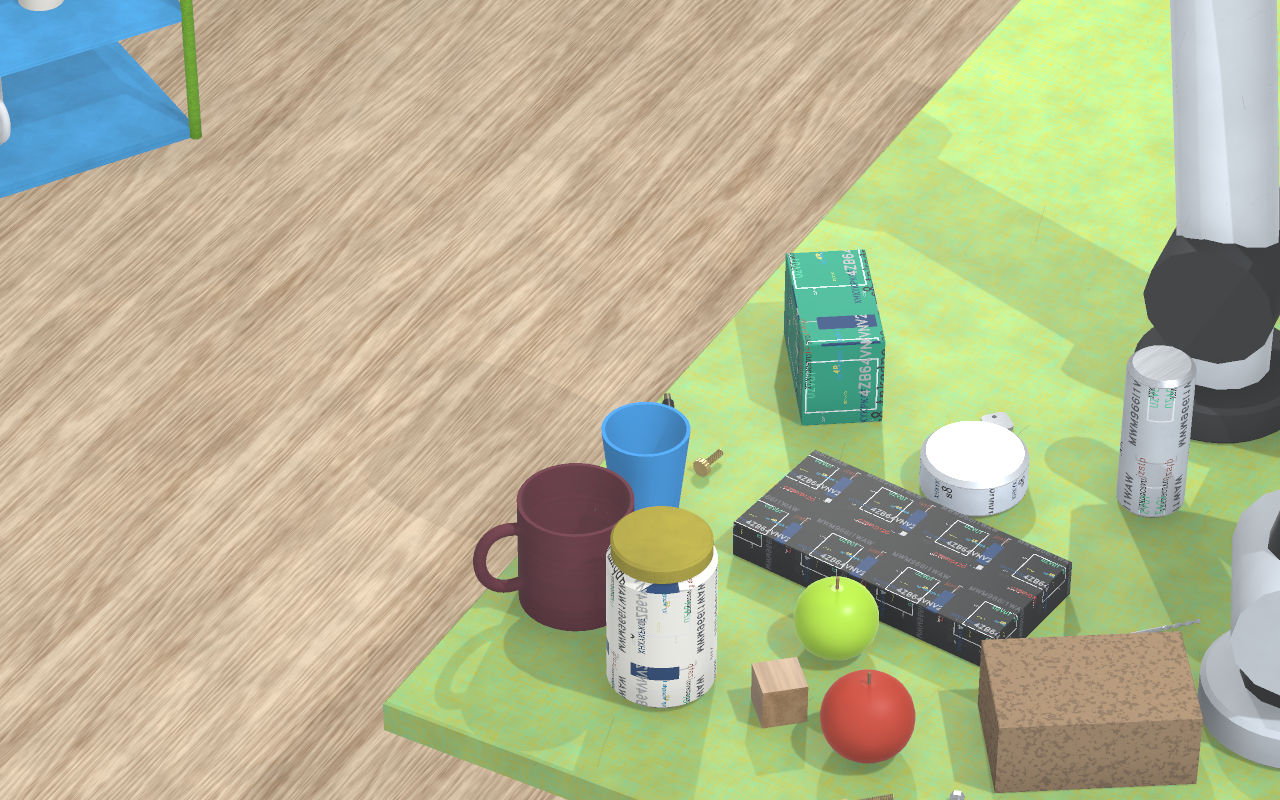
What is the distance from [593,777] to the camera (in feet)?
10.800

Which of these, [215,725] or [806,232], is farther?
[806,232]

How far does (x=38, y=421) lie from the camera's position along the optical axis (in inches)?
184.50

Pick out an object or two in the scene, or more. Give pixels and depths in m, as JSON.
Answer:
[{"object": "mug", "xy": [561, 544], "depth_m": 3.371}, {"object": "cup", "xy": [648, 451], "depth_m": 3.516}]

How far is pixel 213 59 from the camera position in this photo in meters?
5.225

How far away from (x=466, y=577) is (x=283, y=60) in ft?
3.147

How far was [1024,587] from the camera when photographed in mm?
3411

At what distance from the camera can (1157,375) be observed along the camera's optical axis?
3453mm

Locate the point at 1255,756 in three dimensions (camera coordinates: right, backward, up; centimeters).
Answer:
(44.7, -329.7, -25.9)

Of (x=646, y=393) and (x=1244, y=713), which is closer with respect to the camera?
(x=1244, y=713)

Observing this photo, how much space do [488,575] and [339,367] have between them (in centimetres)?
137.2

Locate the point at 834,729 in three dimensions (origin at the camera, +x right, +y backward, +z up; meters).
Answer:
(0.140, -3.274, -0.238)

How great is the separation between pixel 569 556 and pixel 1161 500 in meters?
0.478

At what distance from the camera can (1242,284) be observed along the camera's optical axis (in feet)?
11.521

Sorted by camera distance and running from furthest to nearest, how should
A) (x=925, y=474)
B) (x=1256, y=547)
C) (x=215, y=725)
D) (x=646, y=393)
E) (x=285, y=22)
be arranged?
(x=285, y=22) → (x=646, y=393) → (x=215, y=725) → (x=925, y=474) → (x=1256, y=547)

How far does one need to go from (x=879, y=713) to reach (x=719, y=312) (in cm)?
160.8

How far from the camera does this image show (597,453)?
4.645 m

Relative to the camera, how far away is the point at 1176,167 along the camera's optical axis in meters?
3.518
